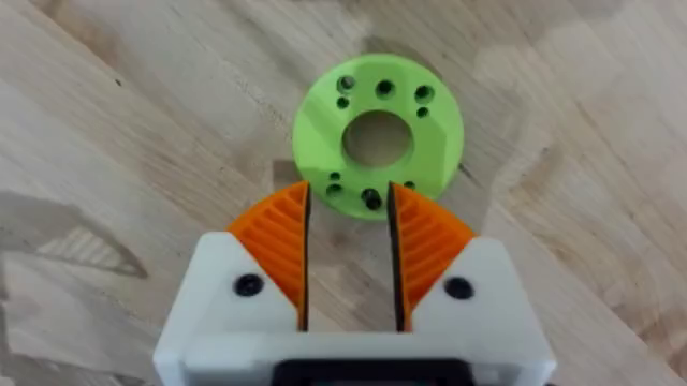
### Camera distance of the surface at column 528, row 112?
A) 21.2cm
B) 9.8cm
A

### What depth would a depth sensor at the camera report for the surface at column 386, row 150?
A) 82.4cm
B) 21.8cm
C) 160.3cm
D) 42.4cm
B

### Report the point-to-point distance between the surface at column 599, row 247 and the surface at column 516, row 196.
A) 6.5cm
B) 3.5cm
A

### Depth of the surface at column 516, row 196 from the viewer?
A) 143.2cm
B) 77.9cm
C) 23.1cm
D) 42.4cm
C

### i need the depth for the surface at column 480, row 28
A) 30.2cm
B) 19.8cm
B

